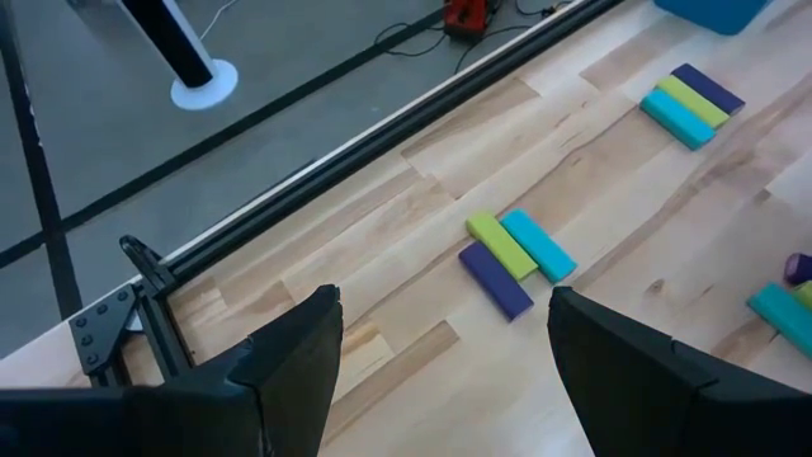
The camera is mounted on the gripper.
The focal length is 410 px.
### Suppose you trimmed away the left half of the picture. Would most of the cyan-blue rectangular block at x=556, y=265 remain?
yes

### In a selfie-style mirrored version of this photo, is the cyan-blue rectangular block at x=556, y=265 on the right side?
no

